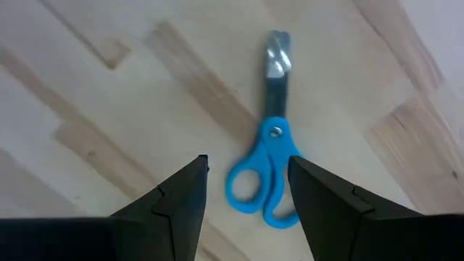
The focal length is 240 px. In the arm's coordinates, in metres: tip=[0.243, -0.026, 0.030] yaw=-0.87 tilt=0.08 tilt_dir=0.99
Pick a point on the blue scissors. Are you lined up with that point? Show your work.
Blue scissors: pixel (267, 172)
Going straight down, the gripper lands at: (249, 141)
Offset right in the image ≈ 0.012 m
Offset up in the image ≈ -0.019 m
Image right, in the arm's axes = (cos(yaw), sin(yaw)) = (cos(-0.87), sin(-0.87)) = (0.645, -0.764)
Image up, in the arm's axes = (-sin(yaw), cos(yaw)) = (0.764, 0.645)
Move = offset right × image right + offset up × image up = 0.012 × (0.645, -0.764) + (-0.019) × (0.764, 0.645) = (-0.007, -0.021) m
New position = tip + move = (0.243, -0.026) + (-0.007, -0.021) = (0.236, -0.047) m
Distance to move = √((-0.007)² + (-0.021)²) = 0.022 m
Lined up (within 0.02 m)? 0.022 ≥ 0.02, so no
